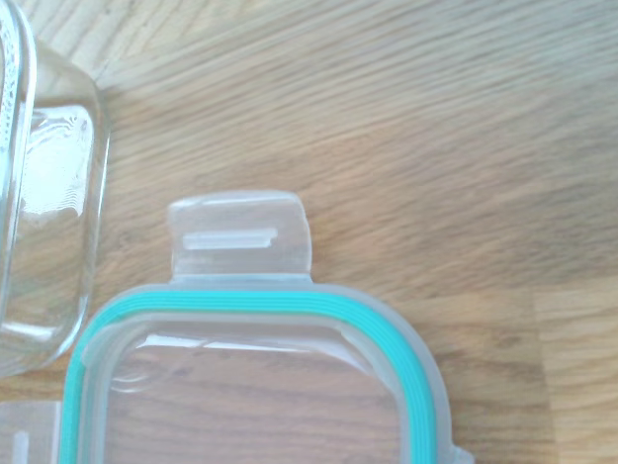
What's the distance from my viewpoint to the container wall seen at <43, 213>, in mm? Leave out the unit.
=> 224
Order the point at <377, 262> and the point at <552, 443> by distance to the camera: which is closest?
=> point at <552, 443>
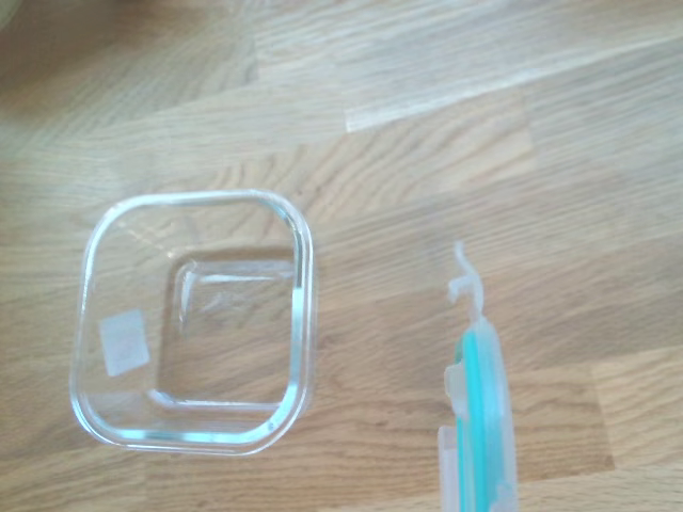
What's the distance from my viewpoint to the container seen at <191, 320>, in mm? Leave out the unit.
=> 380
